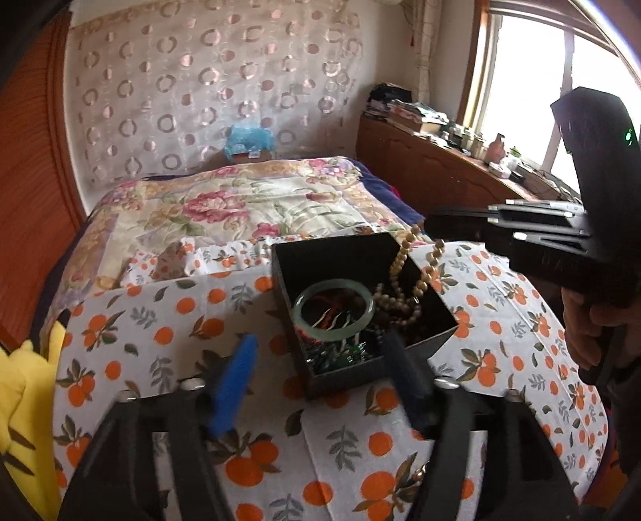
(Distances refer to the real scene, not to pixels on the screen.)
the spot at (149, 295) → the spot at (153, 126) length	1818 mm
the spot at (332, 173) ↔ the spot at (255, 421) distance	1267 mm
camera depth of the spot at (185, 442)	46 mm
further back: the spot at (269, 441) or the spot at (397, 172)	the spot at (397, 172)
closer one (the spot at (255, 421), the spot at (332, 173))	the spot at (255, 421)
the spot at (153, 126) depth (from camera)	1255 mm
